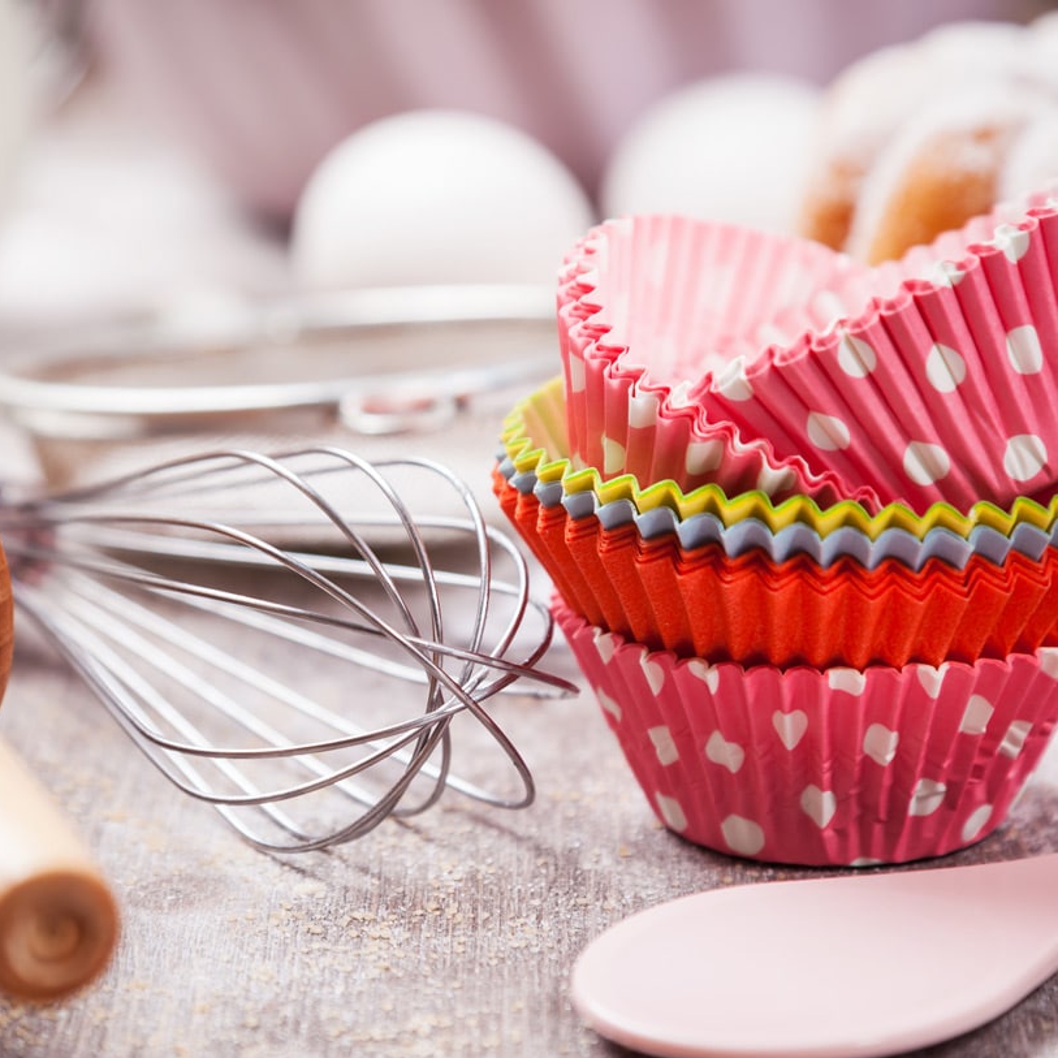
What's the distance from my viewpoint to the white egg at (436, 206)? 45.4 centimetres
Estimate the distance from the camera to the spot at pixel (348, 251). 46.6 centimetres
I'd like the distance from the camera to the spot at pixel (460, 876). 29.0 centimetres
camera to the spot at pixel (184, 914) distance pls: 28.4 centimetres
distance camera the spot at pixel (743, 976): 26.2 centimetres
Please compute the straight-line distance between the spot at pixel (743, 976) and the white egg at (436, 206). 23.2 centimetres
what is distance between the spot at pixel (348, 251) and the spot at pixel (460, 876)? 20.9 centimetres
